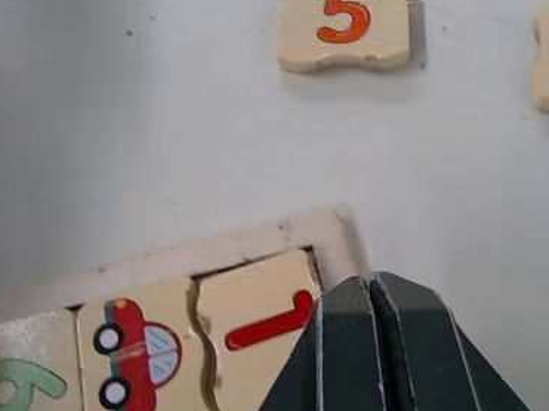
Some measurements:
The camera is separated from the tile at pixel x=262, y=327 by 13 cm.
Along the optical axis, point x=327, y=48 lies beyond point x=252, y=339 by 3 cm.
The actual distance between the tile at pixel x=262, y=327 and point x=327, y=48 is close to 8 cm.
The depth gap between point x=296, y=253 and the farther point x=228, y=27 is 3 cm.
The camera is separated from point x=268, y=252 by 14 cm.
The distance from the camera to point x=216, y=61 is 17 cm.
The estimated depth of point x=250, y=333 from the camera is 13 cm.
